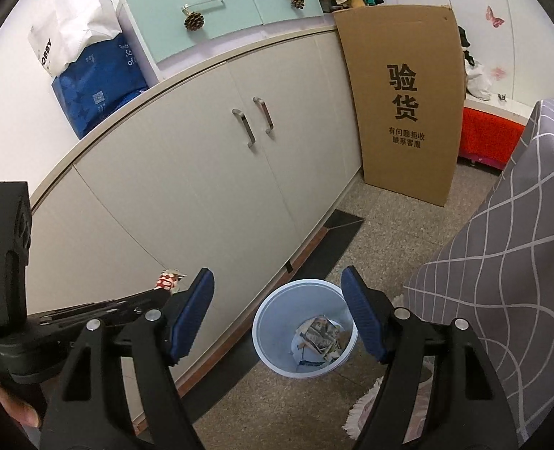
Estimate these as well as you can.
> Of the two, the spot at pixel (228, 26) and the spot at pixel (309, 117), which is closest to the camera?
the spot at pixel (228, 26)
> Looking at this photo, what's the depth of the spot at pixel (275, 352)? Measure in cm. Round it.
55 centimeters
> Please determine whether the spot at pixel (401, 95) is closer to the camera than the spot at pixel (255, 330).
no
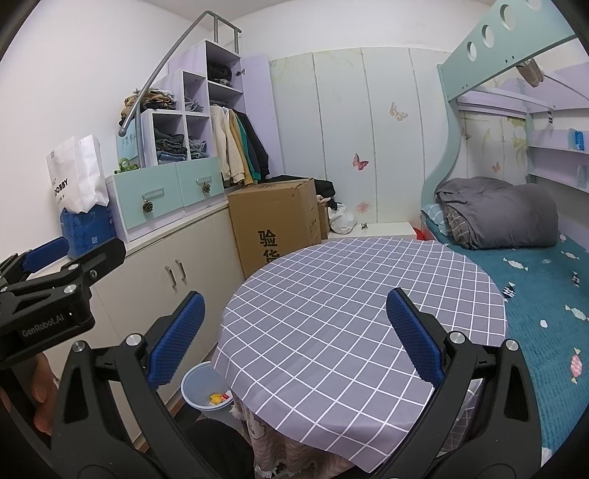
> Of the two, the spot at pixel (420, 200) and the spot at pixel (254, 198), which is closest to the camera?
the spot at pixel (254, 198)
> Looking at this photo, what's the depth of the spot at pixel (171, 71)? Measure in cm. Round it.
125 centimeters
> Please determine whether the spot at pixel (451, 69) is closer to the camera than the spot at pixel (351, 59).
yes
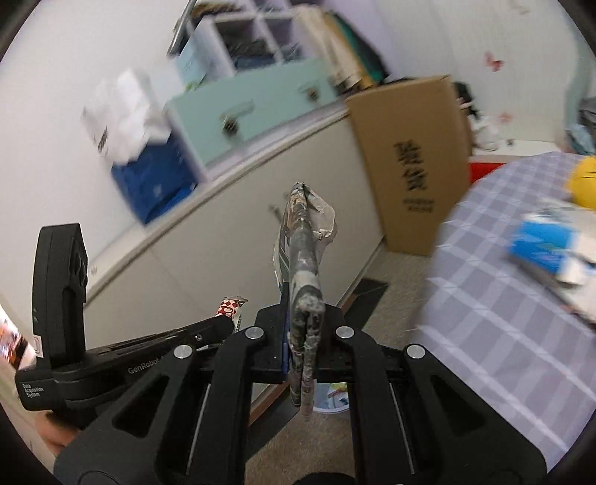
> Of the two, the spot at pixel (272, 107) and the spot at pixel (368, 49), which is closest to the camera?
the spot at pixel (272, 107)
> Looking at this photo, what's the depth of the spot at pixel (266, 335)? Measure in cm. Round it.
8 centimeters
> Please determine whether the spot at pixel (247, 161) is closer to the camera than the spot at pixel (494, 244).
no
